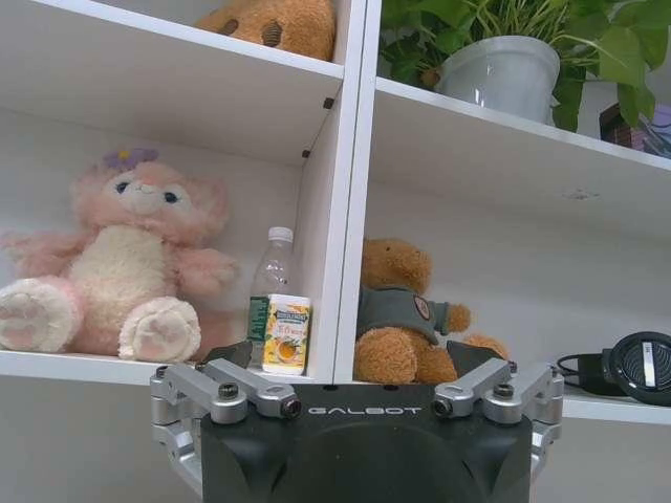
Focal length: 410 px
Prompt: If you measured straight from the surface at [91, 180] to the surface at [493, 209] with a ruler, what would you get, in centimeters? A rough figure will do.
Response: 65 centimeters

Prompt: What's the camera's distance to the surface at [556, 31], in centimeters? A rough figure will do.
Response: 56 centimeters

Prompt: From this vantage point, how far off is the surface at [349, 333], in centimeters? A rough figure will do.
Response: 40 centimeters

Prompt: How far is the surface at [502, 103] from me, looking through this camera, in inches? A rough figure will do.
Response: 22 inches

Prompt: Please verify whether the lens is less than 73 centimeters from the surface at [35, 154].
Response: Yes

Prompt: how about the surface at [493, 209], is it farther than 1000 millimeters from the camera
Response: No

